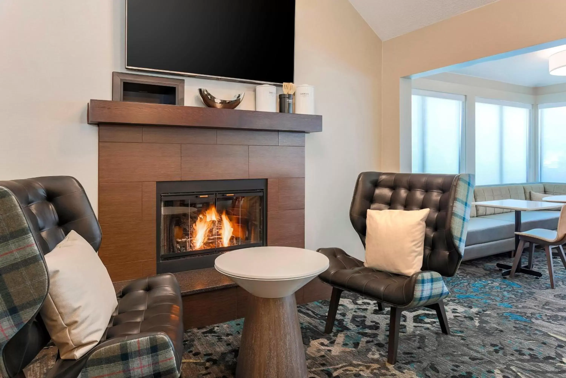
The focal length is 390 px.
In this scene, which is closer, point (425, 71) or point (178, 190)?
point (178, 190)

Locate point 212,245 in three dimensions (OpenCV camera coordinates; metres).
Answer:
(-0.55, 0.44, 3.00)

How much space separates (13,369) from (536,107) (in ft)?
26.3

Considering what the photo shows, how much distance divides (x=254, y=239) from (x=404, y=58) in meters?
2.17

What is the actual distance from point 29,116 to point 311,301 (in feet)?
7.50

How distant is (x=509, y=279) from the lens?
12.1 feet

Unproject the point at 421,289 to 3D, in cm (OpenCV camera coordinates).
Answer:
(70, 51, 196)

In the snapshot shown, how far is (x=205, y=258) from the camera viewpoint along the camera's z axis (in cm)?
293

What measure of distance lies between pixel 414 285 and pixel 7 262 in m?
1.70

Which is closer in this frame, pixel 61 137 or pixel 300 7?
pixel 61 137

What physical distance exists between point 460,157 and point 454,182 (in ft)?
12.1

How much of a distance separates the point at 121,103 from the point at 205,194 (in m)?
0.87

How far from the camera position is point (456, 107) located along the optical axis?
5.64m

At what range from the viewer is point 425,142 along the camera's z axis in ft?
17.3

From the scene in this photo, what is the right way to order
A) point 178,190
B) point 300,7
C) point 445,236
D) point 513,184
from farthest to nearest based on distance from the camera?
point 513,184, point 300,7, point 178,190, point 445,236

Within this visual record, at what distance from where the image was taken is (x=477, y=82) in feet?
19.1

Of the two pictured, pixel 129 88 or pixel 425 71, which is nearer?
pixel 129 88

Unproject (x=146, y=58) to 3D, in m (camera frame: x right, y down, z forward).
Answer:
(-0.93, -0.88, 2.62)

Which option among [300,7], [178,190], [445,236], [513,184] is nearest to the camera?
[445,236]

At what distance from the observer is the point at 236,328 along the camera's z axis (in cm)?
250

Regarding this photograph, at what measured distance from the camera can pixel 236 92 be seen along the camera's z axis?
3.03 meters

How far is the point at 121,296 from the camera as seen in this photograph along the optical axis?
2.00 m

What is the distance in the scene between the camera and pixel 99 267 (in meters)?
1.67
